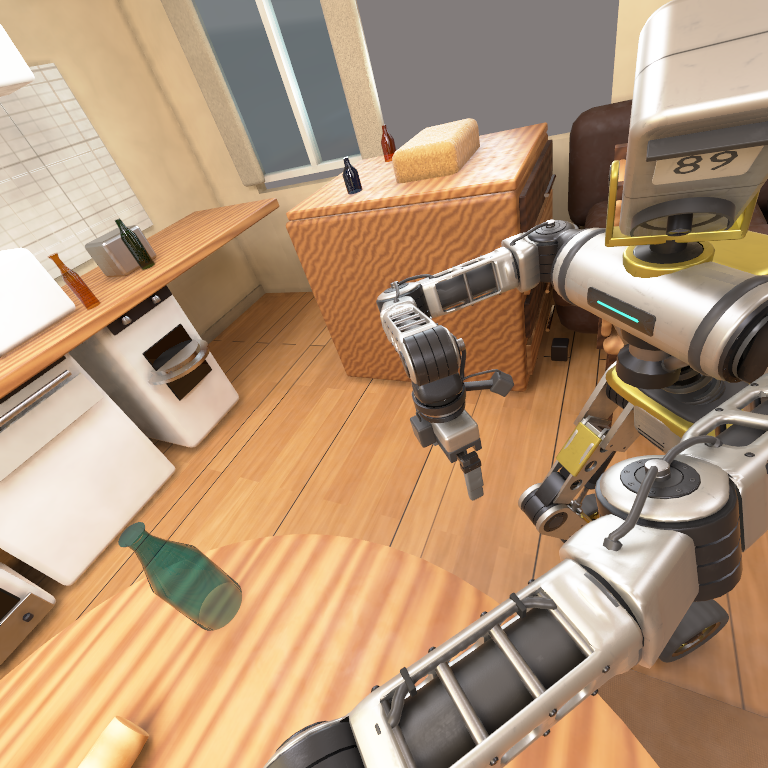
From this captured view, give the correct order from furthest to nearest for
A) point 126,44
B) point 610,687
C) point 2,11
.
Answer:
point 126,44 > point 2,11 > point 610,687

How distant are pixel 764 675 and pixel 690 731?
0.826ft

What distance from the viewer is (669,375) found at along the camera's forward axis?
2.072 ft

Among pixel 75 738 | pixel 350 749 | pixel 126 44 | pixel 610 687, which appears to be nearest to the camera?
pixel 350 749

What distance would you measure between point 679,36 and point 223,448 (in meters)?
2.342

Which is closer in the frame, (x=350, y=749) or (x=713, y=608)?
(x=350, y=749)

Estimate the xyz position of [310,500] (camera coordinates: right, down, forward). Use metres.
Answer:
(-0.333, 0.528, 1.830)

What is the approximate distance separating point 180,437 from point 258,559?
173.9 centimetres

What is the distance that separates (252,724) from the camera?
1.861 ft

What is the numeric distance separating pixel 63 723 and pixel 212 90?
3.217 metres

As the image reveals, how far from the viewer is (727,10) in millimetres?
293

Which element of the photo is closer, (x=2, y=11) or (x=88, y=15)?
(x=2, y=11)

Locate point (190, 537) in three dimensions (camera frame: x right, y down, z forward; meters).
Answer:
(-0.886, 0.702, 1.849)

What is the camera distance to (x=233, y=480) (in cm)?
205.3

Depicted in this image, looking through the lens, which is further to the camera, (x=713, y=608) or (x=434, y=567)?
(x=713, y=608)

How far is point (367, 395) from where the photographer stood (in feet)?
7.501

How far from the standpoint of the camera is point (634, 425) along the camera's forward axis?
2.796 feet

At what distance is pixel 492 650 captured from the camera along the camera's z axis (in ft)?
0.780

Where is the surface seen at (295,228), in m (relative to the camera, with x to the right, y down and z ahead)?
(-0.409, -0.719, 1.868)

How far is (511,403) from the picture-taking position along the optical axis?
1957 millimetres

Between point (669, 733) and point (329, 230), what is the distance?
1979mm

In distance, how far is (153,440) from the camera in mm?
2496

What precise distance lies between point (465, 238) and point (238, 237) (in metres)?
2.573
